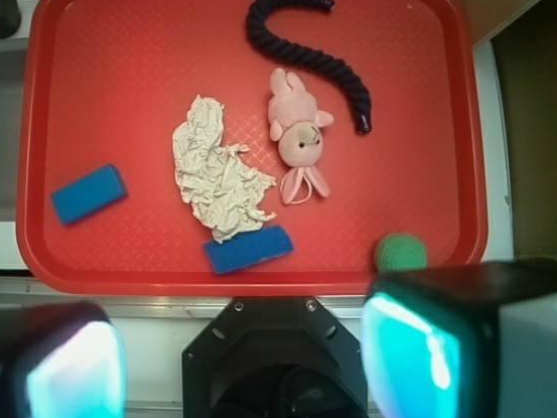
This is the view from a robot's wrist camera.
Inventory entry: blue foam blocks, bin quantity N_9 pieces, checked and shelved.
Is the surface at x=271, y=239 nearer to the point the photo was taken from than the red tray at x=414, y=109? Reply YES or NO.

YES

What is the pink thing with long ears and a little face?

A stuffed bunny toy

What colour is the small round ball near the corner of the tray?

The ball is green.

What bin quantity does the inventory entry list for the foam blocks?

N_9 pieces

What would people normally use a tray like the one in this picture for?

Carrying or holding items

